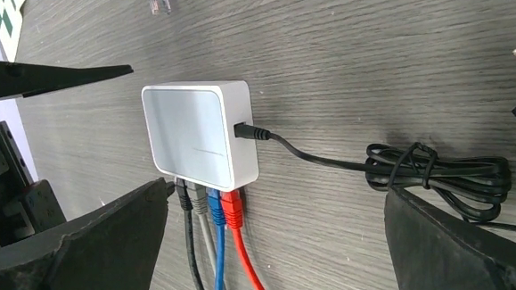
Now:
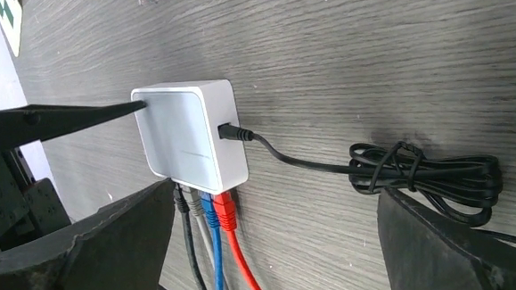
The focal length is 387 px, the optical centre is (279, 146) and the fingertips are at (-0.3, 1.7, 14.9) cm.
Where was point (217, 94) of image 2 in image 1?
[234, 94]
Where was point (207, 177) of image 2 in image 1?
[218, 174]
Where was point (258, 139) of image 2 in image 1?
[275, 138]
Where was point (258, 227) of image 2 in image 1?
[258, 228]
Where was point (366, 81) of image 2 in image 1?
[367, 86]
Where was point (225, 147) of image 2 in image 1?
[239, 145]
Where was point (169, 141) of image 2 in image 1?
[180, 138]
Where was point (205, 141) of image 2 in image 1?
[220, 138]
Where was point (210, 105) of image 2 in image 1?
[228, 103]
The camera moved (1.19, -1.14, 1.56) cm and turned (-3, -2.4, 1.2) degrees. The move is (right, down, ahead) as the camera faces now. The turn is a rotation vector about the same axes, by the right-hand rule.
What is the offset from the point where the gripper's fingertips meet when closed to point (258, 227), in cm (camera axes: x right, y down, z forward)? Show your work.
Match in image 1: (258, 228)
Lens distortion: small
Without the rotation = (258, 228) rotated by (3, 2.4, -1.2) degrees = (276, 207)
Disparity in y = 207 - 227 = -20 px
Pixels from centre = 207 - 146 = 61 px
Depth = (focal length * move down - pixels from centre * move ahead) / disparity = (387 * (-1.14) - 61 * 1.56) / (-20) = (-441.18 - 95.16) / (-20) = -536.34 / (-20) = 26.8 cm
Right of the camera = (x - centre x) * depth / focal length = (258 - 279) * 26.8 / 387 = -1.5 cm
Down from the camera = (y - centre y) * depth / focal length = (227 - 146) * 26.8 / 387 = 5.6 cm
From the fingertips = (right, down, depth) - fingertips = (-1.5, 5.6, 26.8) - (-0.3, 1.7, 14.9) = (-1.2, 3.9, 11.9) cm
Between the fingers? no
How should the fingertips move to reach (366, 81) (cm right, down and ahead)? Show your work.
Match in image 1: (367, 86)
Lens distortion: small
Without the rotation = (367, 86) rotated by (3, 2.4, -1.2) degrees = (384, 62)
Disparity in y = 62 - 81 = -19 px
Pixels from centre = 62 - 146 = -84 px
Depth = (focal length * move down - pixels from centre * move ahead) / disparity = (387 * (-1.14) - (-84) * 1.56) / (-19) = (-441.18 - (-131.04)) / (-19) = -310.14 / (-19) = 16.3 cm
Right of the camera = (x - centre x) * depth / focal length = (366 - 279) * 16.3 / 387 = 3.7 cm
Down from the camera = (y - centre y) * depth / focal length = (81 - 146) * 16.3 / 387 = -2.7 cm
From the fingertips = (right, down, depth) - fingertips = (3.7, -2.7, 16.3) - (-0.3, 1.7, 14.9) = (4.0, -4.4, 1.4) cm
Between the fingers? no
